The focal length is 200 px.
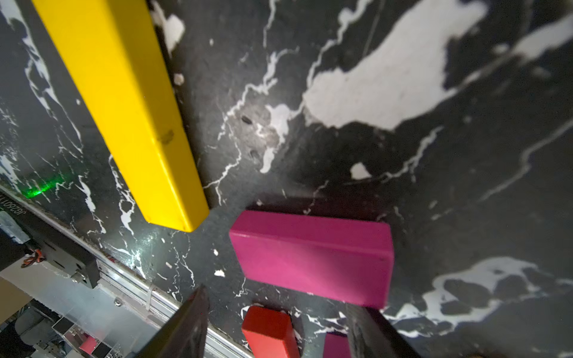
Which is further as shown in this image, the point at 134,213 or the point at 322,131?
the point at 134,213

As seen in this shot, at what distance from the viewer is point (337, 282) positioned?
7.5 centimetres

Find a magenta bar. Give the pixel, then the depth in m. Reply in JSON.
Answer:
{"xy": [312, 257], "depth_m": 0.073}

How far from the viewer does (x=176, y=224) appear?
91mm

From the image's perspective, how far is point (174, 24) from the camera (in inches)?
2.47

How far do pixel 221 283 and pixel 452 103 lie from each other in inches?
5.82

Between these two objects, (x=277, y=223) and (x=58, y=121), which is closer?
(x=277, y=223)

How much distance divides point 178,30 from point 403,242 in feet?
0.334

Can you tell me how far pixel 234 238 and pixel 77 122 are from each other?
0.335 feet

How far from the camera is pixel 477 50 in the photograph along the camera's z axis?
0.044 meters

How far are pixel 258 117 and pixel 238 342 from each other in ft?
0.656

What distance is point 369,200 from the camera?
0.229ft

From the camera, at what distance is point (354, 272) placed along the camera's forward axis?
6.9 centimetres

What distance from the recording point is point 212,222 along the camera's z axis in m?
0.107

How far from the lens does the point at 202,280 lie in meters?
0.146

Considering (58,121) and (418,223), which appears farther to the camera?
(58,121)

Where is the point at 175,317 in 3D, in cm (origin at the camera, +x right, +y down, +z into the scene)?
(-3.6, 4.4, 7.0)

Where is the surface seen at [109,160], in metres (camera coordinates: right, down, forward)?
(-0.093, -0.010, 0.111)
